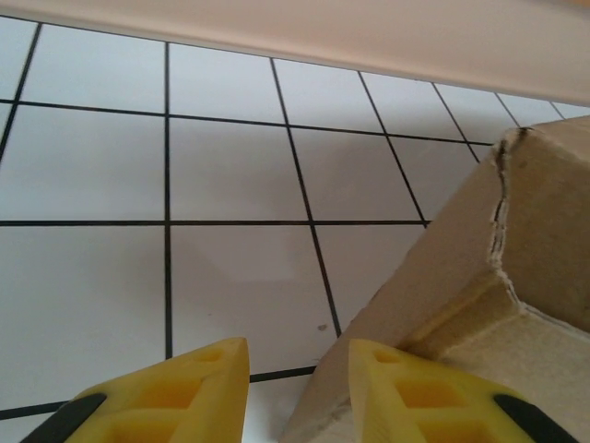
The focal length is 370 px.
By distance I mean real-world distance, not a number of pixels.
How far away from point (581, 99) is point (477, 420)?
664 mm

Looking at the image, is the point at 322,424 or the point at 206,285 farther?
the point at 206,285

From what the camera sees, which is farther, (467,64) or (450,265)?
(467,64)

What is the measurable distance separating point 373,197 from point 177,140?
160 mm

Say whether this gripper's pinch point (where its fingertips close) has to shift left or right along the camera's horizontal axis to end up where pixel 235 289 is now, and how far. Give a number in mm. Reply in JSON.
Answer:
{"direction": "left", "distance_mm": 37}

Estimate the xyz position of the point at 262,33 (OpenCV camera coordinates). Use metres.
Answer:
(-0.033, -0.201, 0.384)

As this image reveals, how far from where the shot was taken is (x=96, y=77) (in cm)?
28.5

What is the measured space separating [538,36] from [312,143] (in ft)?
1.196

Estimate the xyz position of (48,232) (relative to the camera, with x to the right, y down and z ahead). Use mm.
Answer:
(-141, 5, 209)

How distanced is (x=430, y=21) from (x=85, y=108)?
371mm

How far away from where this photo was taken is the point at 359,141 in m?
0.333

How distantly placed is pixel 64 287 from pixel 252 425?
0.406ft

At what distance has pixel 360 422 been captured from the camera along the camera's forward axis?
3.22 inches

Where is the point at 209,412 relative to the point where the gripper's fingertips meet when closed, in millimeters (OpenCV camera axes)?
(-15, -3, -34)

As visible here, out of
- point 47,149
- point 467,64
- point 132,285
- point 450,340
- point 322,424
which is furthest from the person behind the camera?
point 467,64

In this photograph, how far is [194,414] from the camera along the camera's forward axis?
0.059 m

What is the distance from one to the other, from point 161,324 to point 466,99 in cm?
41.8

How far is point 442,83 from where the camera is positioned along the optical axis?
0.439 metres

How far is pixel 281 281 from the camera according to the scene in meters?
0.234

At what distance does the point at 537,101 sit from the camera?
488 mm

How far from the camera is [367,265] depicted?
260 millimetres

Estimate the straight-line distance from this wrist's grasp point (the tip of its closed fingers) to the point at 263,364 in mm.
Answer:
119

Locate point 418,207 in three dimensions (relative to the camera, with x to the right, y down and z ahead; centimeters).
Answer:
(10.5, -1.4, 30.8)

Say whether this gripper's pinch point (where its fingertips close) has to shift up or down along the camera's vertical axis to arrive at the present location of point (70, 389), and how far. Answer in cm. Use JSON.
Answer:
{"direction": "down", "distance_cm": 4.4}

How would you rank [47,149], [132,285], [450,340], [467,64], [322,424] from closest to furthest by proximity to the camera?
[450,340] < [322,424] < [132,285] < [47,149] < [467,64]

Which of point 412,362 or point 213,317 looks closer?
point 412,362

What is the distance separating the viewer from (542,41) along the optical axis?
0.460m
